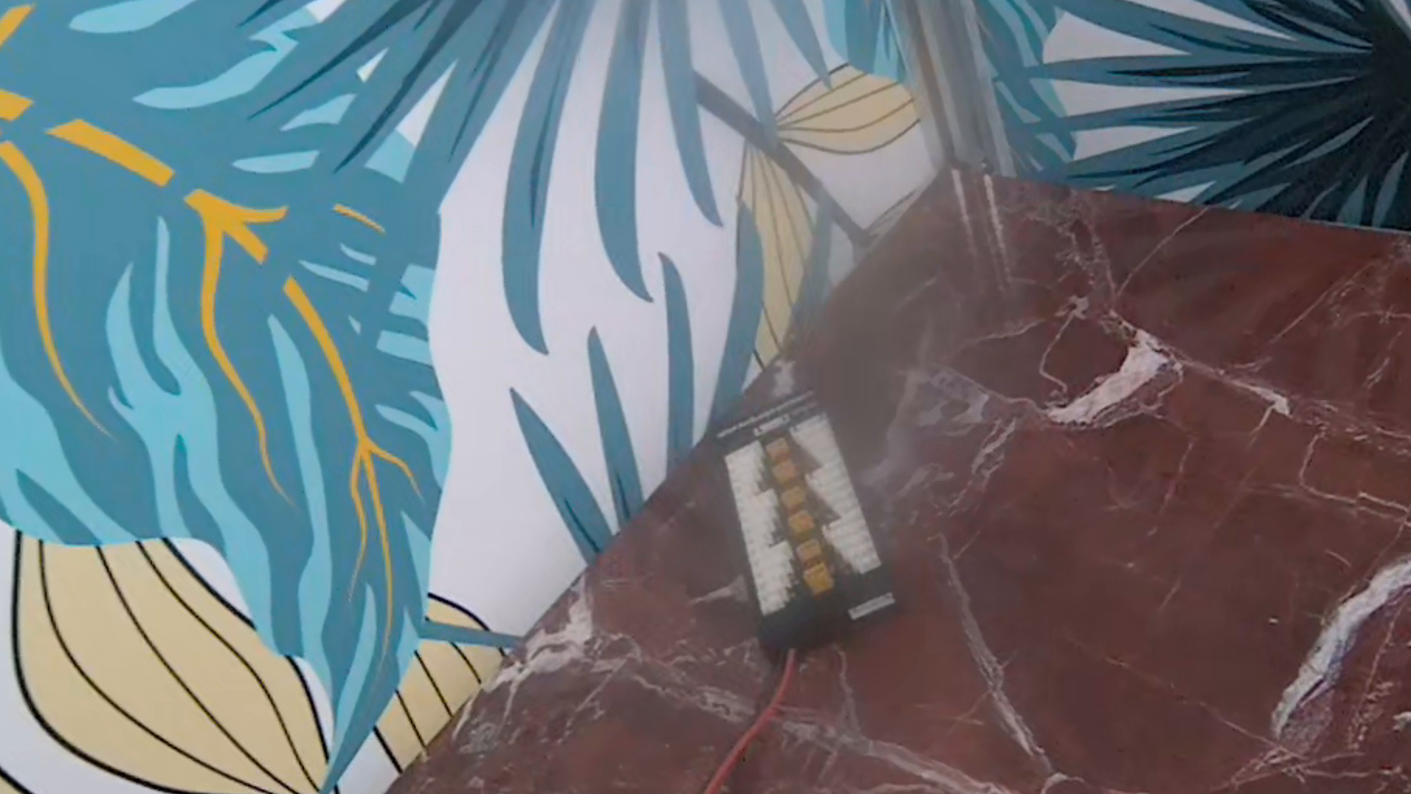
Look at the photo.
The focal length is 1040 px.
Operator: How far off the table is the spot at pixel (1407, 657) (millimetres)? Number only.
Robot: 0
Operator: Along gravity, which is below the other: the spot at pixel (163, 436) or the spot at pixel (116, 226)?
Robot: spot at pixel (163, 436)
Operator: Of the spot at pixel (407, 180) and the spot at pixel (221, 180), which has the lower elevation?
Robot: spot at pixel (407, 180)
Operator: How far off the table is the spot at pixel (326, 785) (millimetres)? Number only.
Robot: 17
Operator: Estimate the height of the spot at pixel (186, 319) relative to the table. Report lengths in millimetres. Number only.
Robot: 221
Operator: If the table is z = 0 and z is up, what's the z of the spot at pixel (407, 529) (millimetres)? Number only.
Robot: 82
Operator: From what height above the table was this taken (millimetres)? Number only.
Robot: 380
